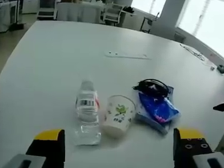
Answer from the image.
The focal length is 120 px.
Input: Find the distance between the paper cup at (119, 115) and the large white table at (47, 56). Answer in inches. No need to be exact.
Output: ~15 inches
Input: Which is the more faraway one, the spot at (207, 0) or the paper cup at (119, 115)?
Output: The spot at (207, 0)
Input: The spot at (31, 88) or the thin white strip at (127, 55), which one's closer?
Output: The spot at (31, 88)
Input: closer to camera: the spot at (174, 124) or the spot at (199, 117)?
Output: The spot at (174, 124)
